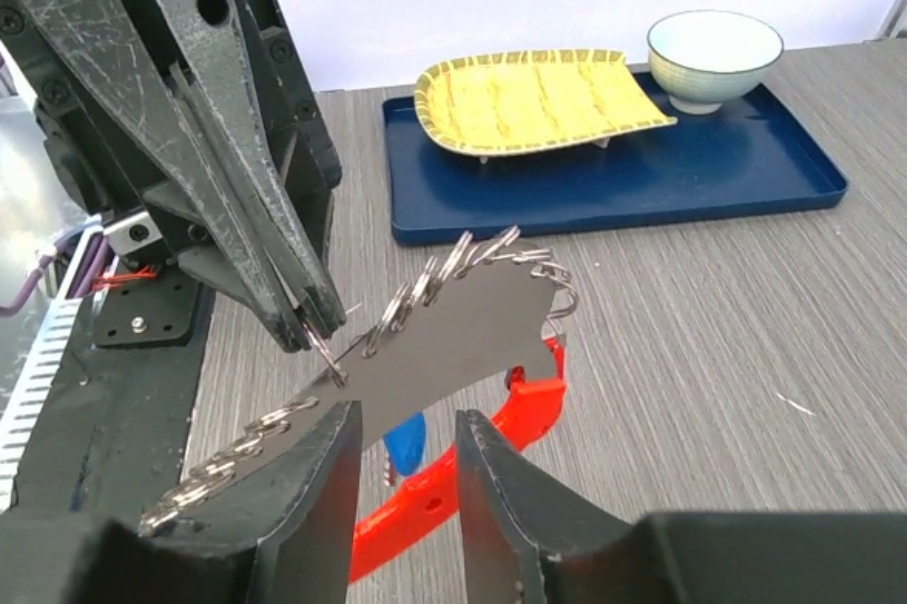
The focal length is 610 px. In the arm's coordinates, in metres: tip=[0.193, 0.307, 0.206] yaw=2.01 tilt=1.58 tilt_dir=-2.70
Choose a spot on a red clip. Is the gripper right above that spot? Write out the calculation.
Red clip: pixel (424, 501)
Going straight down, the gripper lands at: (414, 537)
Error right in the image: about 0.003 m
Error up in the image: about 0.007 m
Image right, in the arm's axes = (cos(yaw), sin(yaw)) = (cos(2.01), sin(2.01)) = (-0.425, 0.905)
Image up, in the arm's axes = (-sin(yaw), cos(yaw)) = (-0.905, -0.425)
Move = error right * image right + error up * image up = 0.003 * (-0.425, 0.905) + 0.007 * (-0.905, -0.425) = (-0.008, 0.000) m
Goal = tip + move = (0.193, 0.307) + (-0.008, 0.000) = (0.185, 0.307) m
Length of the move = sqrt((-0.008)^2 + 0.000^2) = 0.008 m
Lined up (within 0.02 m)? 0.008 < 0.02, so yes
